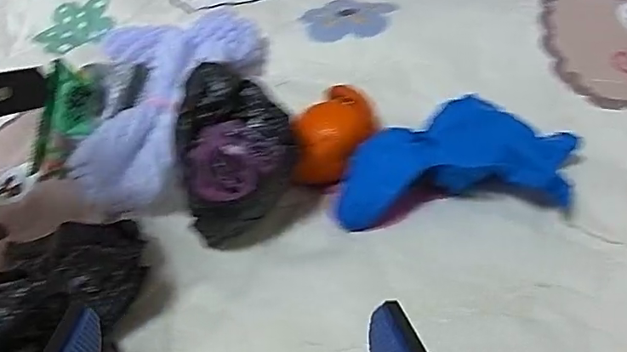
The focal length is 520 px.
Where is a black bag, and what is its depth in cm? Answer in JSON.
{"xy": [235, 148], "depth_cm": 23.3}
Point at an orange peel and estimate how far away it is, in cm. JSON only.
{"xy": [333, 131], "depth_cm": 27.1}
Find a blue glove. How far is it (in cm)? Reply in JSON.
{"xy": [447, 156], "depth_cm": 22.7}
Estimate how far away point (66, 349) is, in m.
0.098
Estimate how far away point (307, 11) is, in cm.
42.3
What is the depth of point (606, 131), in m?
0.253
